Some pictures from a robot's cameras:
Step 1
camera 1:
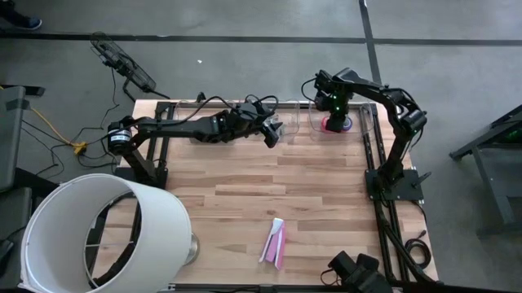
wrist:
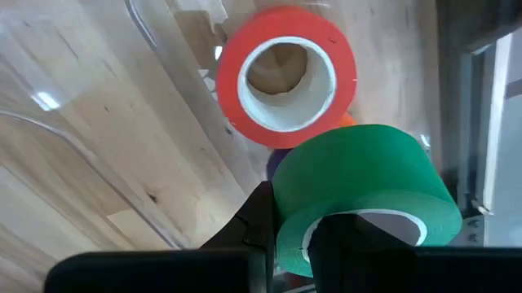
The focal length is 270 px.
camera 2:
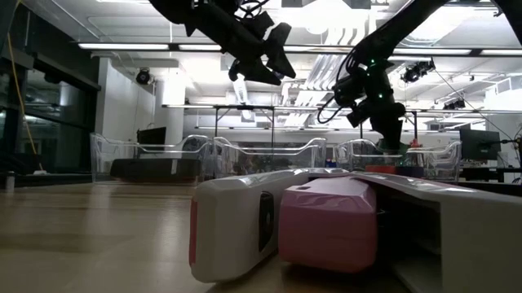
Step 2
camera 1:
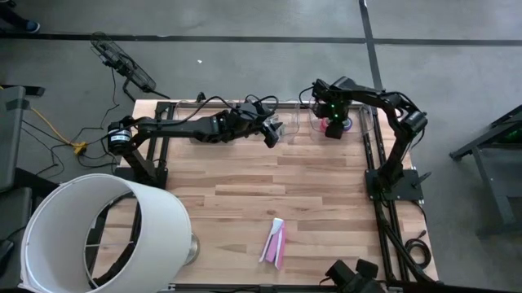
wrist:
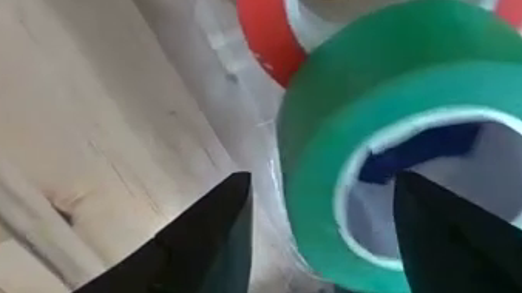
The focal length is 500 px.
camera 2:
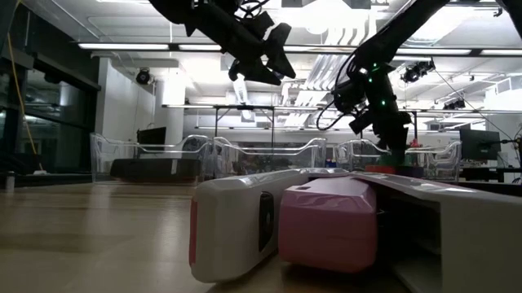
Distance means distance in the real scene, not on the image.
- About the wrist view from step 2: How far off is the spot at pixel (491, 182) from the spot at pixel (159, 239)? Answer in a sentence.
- The spot at pixel (491, 182) lies at a distance from the spot at pixel (159, 239) of about 7 cm.
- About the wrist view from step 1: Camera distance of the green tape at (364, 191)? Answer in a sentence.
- In camera coordinates, the green tape at (364, 191) has a depth of 6 cm.
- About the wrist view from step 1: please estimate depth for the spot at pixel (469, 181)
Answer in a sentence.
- The distance between the lens and the spot at pixel (469, 181) is 19 cm.
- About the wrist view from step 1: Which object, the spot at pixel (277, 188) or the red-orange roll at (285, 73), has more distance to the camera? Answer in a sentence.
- In terms of distance to the camera, between the spot at pixel (277, 188) and the red-orange roll at (285, 73) the larger belongs to the red-orange roll at (285, 73).
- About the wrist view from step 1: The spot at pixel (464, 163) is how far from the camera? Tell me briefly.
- The depth of the spot at pixel (464, 163) is 19 cm.
